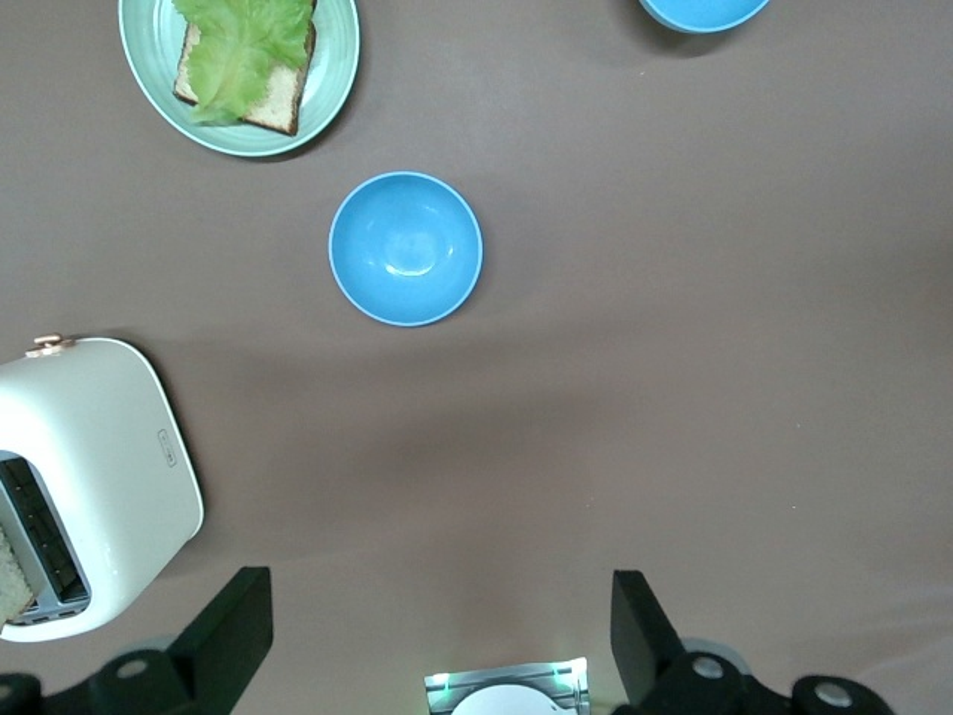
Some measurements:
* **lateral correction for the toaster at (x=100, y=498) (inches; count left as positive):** 11.8
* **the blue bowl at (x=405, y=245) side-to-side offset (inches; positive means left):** 2.4
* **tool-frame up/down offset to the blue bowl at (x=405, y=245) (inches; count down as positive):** -5.6
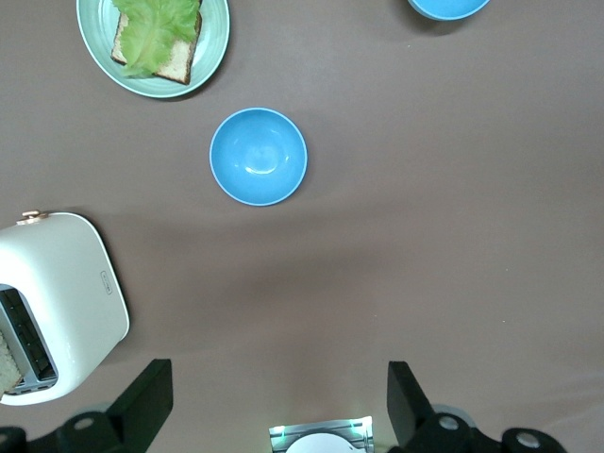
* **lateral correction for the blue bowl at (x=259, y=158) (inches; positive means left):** 2.3
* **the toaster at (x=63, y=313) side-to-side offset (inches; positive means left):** 11.7
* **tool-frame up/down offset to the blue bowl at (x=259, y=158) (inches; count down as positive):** -5.4
